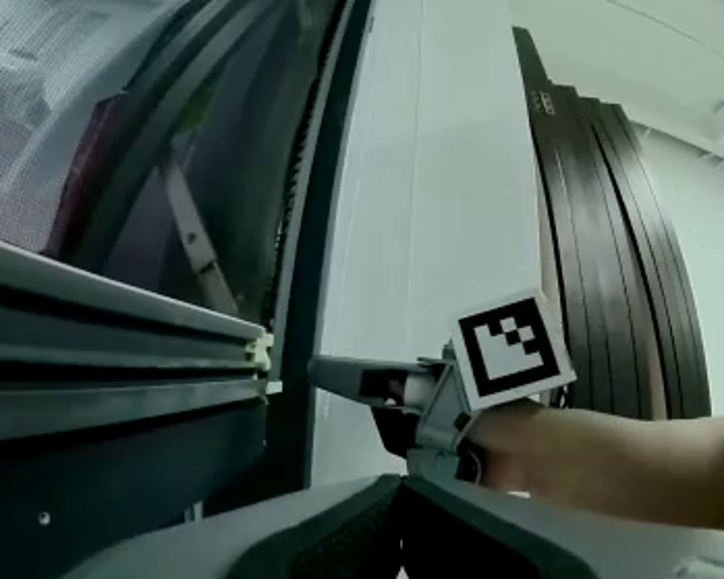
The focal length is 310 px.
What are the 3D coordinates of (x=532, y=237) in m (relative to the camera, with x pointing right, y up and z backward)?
(0.201, 0.066, -0.343)

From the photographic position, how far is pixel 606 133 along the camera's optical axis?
0.559 meters

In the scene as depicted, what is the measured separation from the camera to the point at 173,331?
0.522 ft

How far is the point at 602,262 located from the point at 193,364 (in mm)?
618

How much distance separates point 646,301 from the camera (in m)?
0.454

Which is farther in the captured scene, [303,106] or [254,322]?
[303,106]

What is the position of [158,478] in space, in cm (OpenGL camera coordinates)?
(-11.7, -10.2, -14.2)

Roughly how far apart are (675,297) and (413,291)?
1.857 feet

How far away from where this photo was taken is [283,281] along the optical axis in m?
0.290

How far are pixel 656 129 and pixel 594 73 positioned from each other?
0.606 meters

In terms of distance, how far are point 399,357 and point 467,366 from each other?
153 millimetres

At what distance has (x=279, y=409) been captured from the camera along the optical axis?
293 mm

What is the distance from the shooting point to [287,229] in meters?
0.296

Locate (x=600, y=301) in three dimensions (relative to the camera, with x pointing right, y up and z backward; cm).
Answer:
(40.5, -1.2, -44.7)

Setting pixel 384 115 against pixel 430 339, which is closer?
pixel 430 339

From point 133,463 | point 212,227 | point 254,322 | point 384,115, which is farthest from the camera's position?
point 384,115

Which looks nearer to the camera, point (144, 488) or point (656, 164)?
point (144, 488)

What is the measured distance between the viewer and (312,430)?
0.299 metres

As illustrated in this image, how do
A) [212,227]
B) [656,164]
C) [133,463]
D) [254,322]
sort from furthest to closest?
1. [656,164]
2. [254,322]
3. [212,227]
4. [133,463]

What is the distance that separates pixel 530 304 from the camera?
0.572 feet

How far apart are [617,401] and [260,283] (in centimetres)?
56.2

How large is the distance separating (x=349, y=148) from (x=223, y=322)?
0.946 ft

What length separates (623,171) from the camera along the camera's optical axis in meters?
0.531
